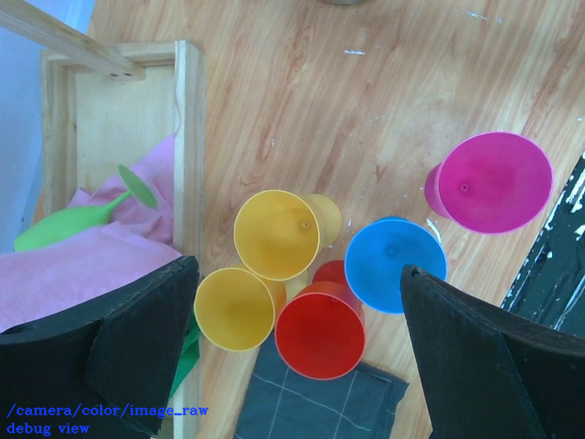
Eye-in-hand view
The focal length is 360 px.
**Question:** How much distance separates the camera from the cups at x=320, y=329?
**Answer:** Approx. 394 millimeters.

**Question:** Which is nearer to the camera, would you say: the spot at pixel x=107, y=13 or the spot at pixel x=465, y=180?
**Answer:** The spot at pixel x=465, y=180.

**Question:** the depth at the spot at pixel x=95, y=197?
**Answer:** Approx. 526 millimeters.

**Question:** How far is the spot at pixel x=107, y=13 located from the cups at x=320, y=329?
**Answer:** Approx. 561 millimeters.

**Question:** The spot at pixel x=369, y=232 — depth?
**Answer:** Approx. 327 millimeters.

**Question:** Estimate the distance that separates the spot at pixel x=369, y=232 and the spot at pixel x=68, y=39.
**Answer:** Approx. 397 millimeters.

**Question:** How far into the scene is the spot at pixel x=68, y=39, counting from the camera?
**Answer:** Approx. 399 millimeters.

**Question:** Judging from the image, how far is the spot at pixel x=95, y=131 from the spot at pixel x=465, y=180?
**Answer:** Approx. 535 millimeters.

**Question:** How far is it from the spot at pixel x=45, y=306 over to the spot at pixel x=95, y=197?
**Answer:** Approx. 335 millimeters.

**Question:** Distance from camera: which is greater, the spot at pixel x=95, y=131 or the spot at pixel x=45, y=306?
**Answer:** The spot at pixel x=95, y=131.

